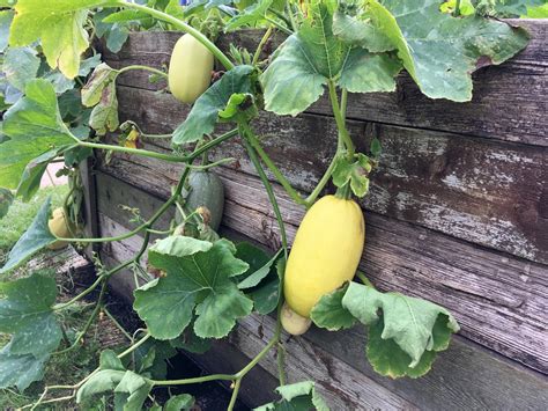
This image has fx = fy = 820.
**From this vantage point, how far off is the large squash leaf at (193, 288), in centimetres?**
151.7cm

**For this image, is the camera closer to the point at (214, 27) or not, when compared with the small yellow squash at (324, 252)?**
No

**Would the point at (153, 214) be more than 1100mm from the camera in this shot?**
Yes

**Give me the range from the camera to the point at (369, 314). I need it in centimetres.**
124.3cm

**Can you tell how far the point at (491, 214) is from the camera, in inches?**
50.9in

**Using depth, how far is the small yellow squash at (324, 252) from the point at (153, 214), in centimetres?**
85.0cm

